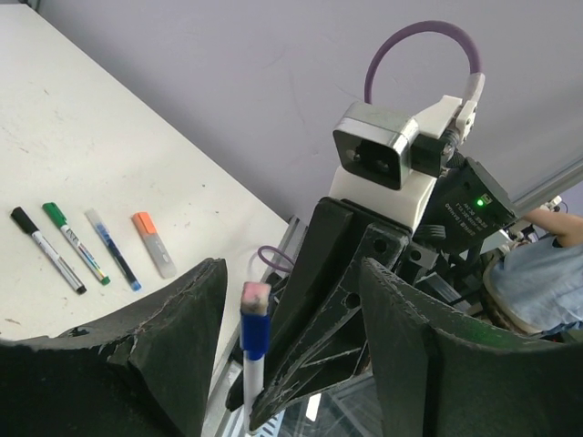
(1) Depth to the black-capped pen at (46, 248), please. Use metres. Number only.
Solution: 0.450
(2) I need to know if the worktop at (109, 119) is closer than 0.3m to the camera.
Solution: No
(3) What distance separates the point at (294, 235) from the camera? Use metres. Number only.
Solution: 0.815
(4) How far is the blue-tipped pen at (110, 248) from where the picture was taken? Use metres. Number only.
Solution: 0.509
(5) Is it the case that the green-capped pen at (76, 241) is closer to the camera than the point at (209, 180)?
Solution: Yes
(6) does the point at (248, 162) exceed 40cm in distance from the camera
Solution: Yes
